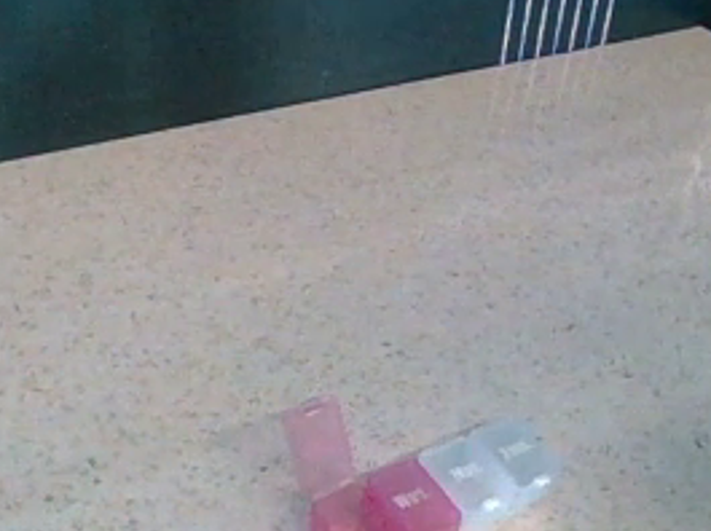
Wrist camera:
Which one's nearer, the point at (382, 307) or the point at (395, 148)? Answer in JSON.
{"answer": "point at (382, 307)"}
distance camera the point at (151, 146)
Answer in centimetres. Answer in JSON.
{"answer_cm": 71.3}
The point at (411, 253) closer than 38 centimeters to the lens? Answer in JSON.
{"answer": false}
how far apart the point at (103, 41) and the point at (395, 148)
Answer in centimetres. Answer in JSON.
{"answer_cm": 21.6}
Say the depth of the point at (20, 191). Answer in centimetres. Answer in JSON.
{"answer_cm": 65.6}
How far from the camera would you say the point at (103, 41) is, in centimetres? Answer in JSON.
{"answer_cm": 67.0}
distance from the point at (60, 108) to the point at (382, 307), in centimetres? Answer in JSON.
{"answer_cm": 25.9}
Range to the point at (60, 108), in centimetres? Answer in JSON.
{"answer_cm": 68.3}
